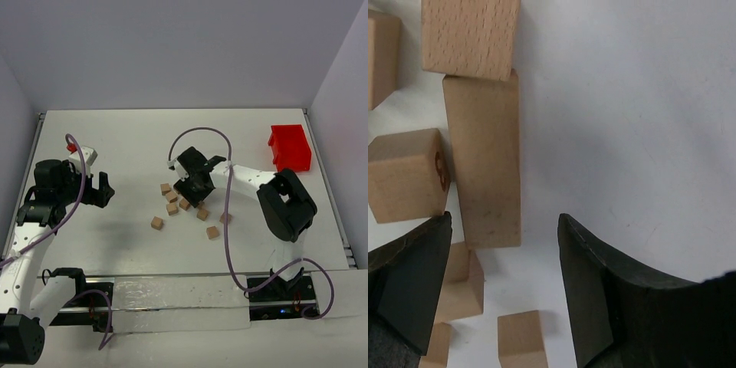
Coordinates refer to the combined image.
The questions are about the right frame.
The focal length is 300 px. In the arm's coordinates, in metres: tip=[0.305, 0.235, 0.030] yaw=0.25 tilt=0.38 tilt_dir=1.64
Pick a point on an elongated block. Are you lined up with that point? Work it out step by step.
Elongated block: at (484, 161)
Where the gripper would land: (503, 220)
Offset right in the picture ≈ -0.008 m
Offset up in the picture ≈ 0.033 m
Picture right, in the arm's axes = (cos(yaw), sin(yaw)) = (cos(0.25), sin(0.25)) = (0.969, 0.247)
Picture up, in the arm's axes = (-sin(yaw), cos(yaw)) = (-0.247, 0.969)
Move = offset right × picture right + offset up × picture up = -0.008 × (0.969, 0.247) + 0.033 × (-0.247, 0.969) = (-0.016, 0.030) m
Goal = tip + move = (0.305, 0.235) + (-0.016, 0.030) = (0.289, 0.265) m
Length of the move = √((-0.016)² + 0.030²) = 0.034 m
Lined up (within 0.02 m)? 0.034 ≥ 0.02, so no
